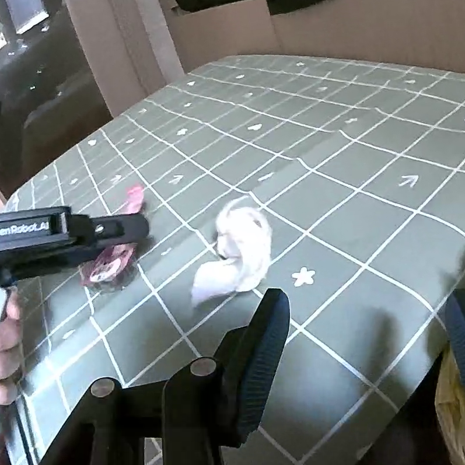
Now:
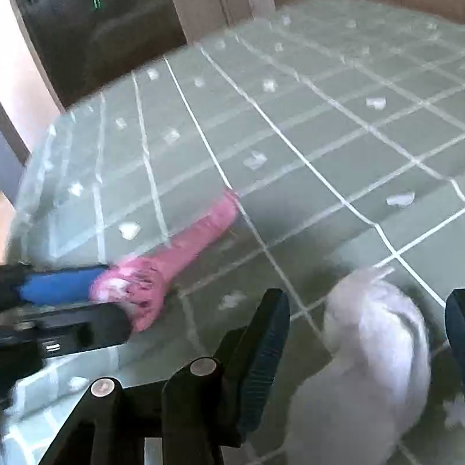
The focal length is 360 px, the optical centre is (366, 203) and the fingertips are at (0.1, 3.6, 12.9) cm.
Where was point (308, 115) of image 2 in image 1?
[209, 145]
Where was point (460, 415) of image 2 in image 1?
[304, 279]
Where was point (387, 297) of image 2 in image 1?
[246, 211]
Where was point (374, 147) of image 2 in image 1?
[251, 153]
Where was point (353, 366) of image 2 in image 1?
[233, 261]
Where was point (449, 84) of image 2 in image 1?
[308, 103]
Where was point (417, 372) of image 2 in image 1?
[263, 248]
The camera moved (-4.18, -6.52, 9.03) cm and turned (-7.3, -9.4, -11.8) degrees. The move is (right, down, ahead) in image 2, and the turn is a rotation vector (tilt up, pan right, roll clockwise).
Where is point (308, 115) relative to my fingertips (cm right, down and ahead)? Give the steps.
Same point in image 1: (209, 145)
Lens distortion: too large to triangulate
Estimated depth ≈ 26.0 cm
Right of the camera ≈ -4.3 cm
Down from the camera ≈ -6.5 cm
Offset = (right, down, depth) - fingertips = (-4.3, -6.5, 26.0) - (0.1, 3.6, 12.9) = (-4.4, -10.1, 13.1) cm
Between the fingers? no
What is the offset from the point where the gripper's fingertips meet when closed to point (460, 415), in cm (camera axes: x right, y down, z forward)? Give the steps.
Same point in image 1: (304, 279)
Lens distortion: too large to triangulate
Estimated depth ≈ 11.2 cm
Right of the camera ≈ 3.4 cm
Down from the camera ≈ 7.8 cm
Offset = (right, down, depth) - fingertips = (3.4, 7.8, 11.2) - (0.1, 3.6, 12.9) = (3.3, 4.2, -1.7) cm
Between the fingers? no
